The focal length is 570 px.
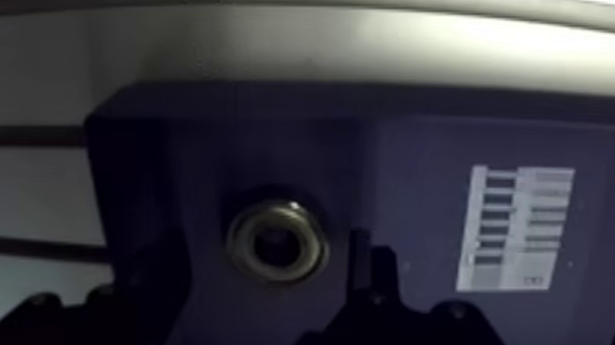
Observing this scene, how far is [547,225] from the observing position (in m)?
0.185

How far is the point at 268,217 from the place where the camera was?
0.180m

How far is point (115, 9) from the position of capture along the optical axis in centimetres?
17.3

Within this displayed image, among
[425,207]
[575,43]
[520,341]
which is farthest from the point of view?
[520,341]

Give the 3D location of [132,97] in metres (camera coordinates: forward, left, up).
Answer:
(0.170, 0.054, 0.023)

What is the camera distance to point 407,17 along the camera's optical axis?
0.547 feet

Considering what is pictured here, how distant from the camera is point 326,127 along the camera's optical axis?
7.02 inches

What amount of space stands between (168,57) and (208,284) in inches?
3.30

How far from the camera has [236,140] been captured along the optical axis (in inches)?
7.20

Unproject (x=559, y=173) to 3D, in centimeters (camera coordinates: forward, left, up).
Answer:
(17.6, -8.3, 0.0)

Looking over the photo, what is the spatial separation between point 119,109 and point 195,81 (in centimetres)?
3.0

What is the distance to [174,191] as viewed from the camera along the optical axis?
192 mm

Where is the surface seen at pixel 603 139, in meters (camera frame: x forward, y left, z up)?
(0.170, -0.098, 0.012)

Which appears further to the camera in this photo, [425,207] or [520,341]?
[520,341]

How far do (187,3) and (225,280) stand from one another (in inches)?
3.87

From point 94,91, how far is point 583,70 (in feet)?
0.536

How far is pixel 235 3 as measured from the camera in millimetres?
171

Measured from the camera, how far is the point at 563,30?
0.162 meters

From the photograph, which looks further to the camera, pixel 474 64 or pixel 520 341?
pixel 520 341

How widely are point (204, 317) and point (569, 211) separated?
14.1 cm

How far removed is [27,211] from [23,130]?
0.108 feet

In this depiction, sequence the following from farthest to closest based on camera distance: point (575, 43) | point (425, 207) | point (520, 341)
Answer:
point (520, 341) → point (425, 207) → point (575, 43)

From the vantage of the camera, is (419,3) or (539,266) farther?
(539,266)
